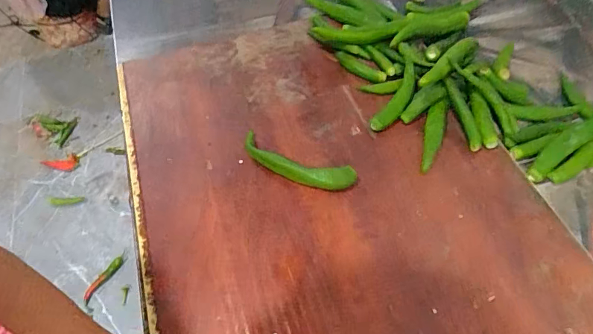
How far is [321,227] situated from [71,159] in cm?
125.1

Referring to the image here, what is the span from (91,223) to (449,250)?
46.06 inches

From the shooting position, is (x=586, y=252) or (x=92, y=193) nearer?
(x=586, y=252)

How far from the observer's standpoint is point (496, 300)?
0.37 metres

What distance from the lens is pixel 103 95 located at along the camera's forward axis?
60.59 inches

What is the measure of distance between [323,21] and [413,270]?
1.247ft

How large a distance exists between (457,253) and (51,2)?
1605 millimetres

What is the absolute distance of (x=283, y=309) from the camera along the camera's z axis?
37.1 centimetres

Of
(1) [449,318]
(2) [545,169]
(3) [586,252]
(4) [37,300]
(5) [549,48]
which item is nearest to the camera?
(4) [37,300]

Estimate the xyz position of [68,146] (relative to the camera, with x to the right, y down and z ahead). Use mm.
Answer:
(-781, -70, 1418)

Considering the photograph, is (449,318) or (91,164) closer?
(449,318)

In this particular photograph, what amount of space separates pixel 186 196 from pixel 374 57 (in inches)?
11.96

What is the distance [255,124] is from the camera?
505 mm

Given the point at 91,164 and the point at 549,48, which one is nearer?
the point at 549,48

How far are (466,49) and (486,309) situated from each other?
0.31 metres

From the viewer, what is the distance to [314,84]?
1.788ft

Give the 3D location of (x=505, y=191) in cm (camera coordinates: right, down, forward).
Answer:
(22.2, 2.6, 44.0)

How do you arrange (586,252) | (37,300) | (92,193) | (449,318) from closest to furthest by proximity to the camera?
(37,300) < (449,318) < (586,252) < (92,193)

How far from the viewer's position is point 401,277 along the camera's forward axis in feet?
1.26

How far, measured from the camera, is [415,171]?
17.96 inches

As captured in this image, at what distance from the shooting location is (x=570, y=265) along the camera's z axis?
38.8cm

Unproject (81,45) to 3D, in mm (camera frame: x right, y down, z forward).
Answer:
(-808, -455, 1559)

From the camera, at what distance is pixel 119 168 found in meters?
1.35
